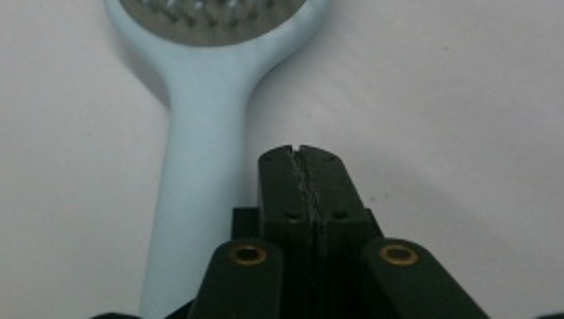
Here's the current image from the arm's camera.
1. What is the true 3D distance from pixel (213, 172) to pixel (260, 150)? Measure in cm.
around 3.8 cm
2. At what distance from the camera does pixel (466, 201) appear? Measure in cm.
around 13.1 cm
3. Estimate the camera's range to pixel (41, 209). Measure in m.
around 0.131 m
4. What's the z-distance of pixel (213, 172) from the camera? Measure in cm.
around 9.9 cm
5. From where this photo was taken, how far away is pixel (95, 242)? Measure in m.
around 0.128 m
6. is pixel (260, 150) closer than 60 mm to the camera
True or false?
false
